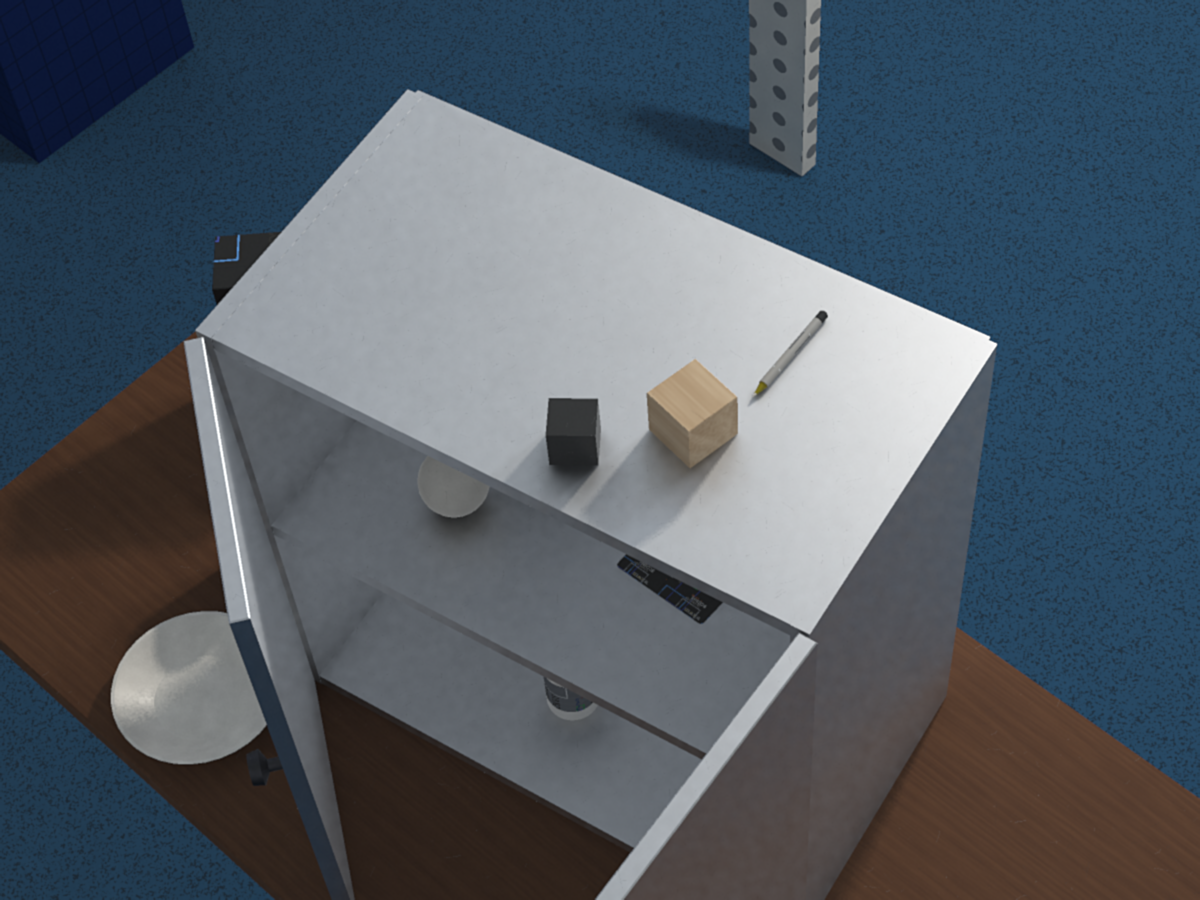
Input: Less than 350 cm from the camera: is that where the ball at column 449, row 489 is?
[A] Yes
[B] No
Output: [A]
Input: What distance is pixel column 339, row 572 from the camera at?
[A] 92 cm
[B] 420 cm
[C] 196 cm
[D] 899 cm
Output: [C]
Input: Q: distance between the cube at column 692, row 413 and the ball at column 449, row 489?
[A] 15 cm
[B] 152 cm
[C] 70 cm
[D] 32 cm
Output: [D]
Input: How far away from the viewer does the cube at column 692, row 413 sit?
[A] 76 cm
[B] 150 cm
[C] 296 cm
Output: [B]
